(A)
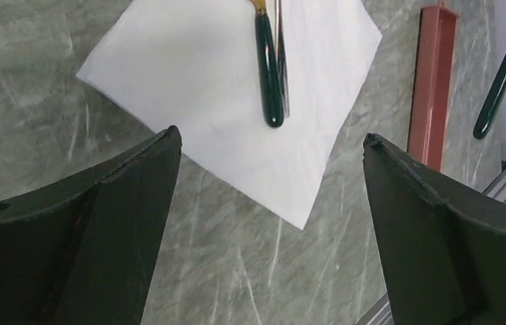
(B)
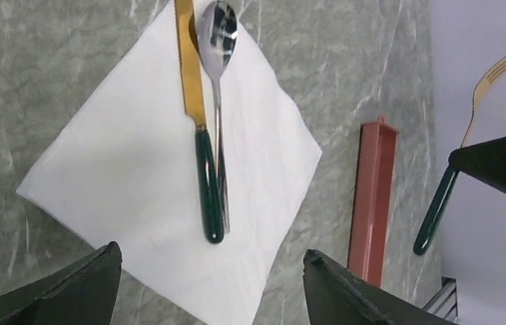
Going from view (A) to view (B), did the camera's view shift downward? no
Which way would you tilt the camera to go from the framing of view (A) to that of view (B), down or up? up
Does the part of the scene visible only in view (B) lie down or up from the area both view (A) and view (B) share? up
